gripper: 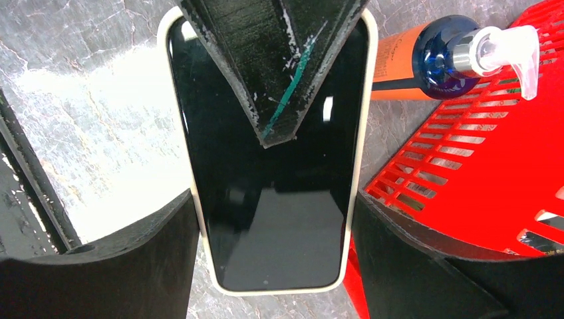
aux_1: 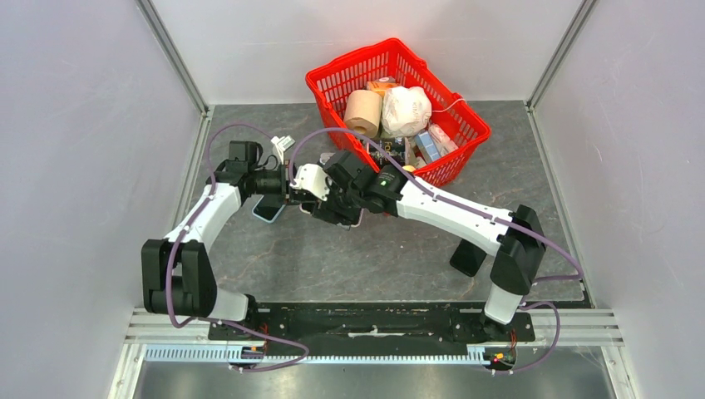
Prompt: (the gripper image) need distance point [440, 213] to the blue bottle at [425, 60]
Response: about 11.7 centimeters

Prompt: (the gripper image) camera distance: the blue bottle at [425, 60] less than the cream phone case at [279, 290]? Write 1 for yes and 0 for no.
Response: 0

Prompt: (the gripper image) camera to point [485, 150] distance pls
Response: about 23.2 centimeters

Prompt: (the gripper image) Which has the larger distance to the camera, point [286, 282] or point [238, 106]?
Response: point [286, 282]

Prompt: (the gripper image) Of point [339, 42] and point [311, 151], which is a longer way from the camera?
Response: point [311, 151]

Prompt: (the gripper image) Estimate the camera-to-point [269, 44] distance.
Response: about 8.8 centimeters

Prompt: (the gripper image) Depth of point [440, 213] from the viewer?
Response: about 22.3 centimeters

